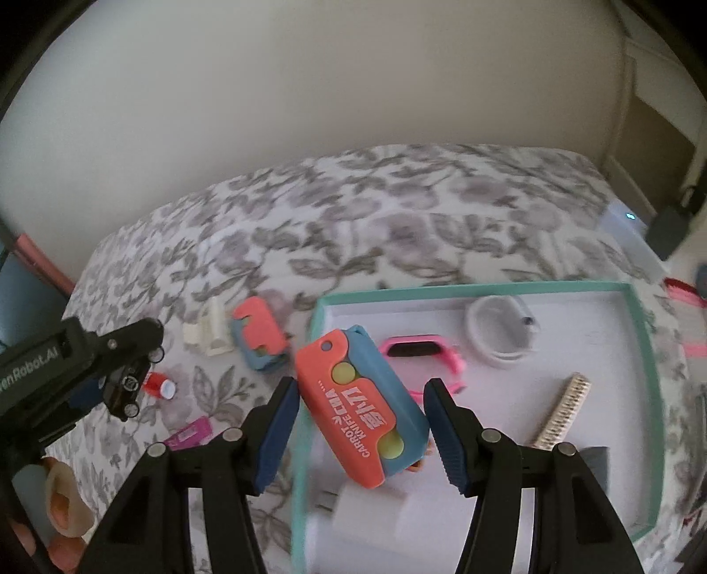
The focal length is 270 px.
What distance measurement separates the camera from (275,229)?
0.32 meters

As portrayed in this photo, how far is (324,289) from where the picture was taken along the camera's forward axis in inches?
10.06

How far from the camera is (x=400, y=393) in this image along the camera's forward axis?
4.47 inches

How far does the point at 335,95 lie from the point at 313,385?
42.6cm

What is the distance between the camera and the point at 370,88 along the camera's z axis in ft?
1.02

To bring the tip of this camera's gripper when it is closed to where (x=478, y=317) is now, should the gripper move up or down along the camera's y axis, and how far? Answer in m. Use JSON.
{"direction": "up", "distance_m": 0.032}

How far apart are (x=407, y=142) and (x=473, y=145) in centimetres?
11.0

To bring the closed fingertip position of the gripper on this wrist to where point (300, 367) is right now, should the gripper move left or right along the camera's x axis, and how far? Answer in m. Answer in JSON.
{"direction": "left", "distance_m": 0.027}

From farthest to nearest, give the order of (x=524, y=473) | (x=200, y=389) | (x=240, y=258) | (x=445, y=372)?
(x=240, y=258)
(x=200, y=389)
(x=445, y=372)
(x=524, y=473)

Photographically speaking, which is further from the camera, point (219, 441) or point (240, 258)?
point (240, 258)

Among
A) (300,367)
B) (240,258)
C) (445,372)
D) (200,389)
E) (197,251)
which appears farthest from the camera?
(197,251)

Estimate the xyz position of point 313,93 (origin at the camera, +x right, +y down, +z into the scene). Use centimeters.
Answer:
(-7.2, -34.3, 32.2)

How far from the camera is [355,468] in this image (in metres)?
0.10

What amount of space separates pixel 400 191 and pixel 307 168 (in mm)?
167

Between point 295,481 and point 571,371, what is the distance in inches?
8.83

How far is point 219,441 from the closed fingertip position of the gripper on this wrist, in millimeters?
74

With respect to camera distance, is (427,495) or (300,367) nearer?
(300,367)

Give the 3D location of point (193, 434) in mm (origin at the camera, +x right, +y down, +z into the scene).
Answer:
(-154, 115, 200)

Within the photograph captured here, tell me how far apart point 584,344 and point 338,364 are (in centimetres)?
21.1

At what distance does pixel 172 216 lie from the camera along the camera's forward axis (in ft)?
1.41

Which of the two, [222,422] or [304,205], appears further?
[304,205]

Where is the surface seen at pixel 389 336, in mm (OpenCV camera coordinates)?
(25, 20, 217)

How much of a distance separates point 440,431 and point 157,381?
0.28 m

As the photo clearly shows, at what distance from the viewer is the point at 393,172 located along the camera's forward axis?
1.068ft

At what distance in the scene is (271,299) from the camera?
263 mm

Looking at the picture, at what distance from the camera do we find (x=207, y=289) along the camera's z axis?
29.6 centimetres

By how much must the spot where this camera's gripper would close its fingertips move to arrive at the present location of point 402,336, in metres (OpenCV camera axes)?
(0.031, -0.018, 0.069)
